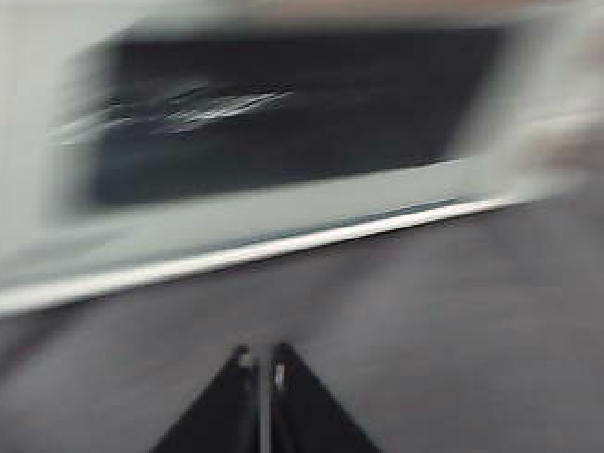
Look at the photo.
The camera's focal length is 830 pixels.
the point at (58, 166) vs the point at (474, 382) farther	The point at (474, 382).
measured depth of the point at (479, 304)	47.2 cm.
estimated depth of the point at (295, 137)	35.7 cm.
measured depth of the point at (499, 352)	44.8 cm.
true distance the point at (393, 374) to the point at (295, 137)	13.0 cm.
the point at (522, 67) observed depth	40.3 cm.
